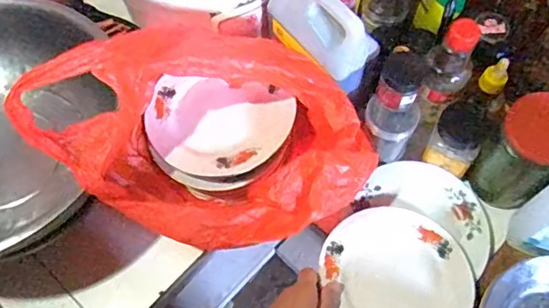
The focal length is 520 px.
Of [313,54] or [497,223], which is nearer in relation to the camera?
[313,54]

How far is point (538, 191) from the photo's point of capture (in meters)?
0.645

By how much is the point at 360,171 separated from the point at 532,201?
0.230 m

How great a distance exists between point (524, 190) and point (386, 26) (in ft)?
0.998

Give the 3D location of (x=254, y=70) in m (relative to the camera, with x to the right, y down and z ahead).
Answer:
(-0.024, -0.101, 0.624)

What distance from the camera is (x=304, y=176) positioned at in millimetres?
629

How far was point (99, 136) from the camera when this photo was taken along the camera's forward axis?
0.573m

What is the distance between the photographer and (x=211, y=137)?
70.1 cm

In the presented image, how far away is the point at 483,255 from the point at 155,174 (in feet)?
1.499

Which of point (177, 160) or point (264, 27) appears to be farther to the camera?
point (264, 27)

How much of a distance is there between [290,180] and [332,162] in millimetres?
59

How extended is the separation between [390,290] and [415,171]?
185 millimetres

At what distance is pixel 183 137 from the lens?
0.699 meters

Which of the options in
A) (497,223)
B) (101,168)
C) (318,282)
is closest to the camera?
(101,168)

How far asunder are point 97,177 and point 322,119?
10.97 inches

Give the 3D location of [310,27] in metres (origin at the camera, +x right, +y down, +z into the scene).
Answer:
(0.045, -0.160, 0.656)

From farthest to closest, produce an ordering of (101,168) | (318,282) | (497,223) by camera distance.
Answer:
(497,223) → (318,282) → (101,168)

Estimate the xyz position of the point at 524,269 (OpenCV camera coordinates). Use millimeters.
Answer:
(315, 145, 637)

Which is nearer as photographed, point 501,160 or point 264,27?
point 501,160

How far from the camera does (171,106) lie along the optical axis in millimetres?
715

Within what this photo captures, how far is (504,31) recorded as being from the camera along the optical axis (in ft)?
2.215

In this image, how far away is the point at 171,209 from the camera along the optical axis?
0.623m

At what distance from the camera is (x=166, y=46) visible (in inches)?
24.37
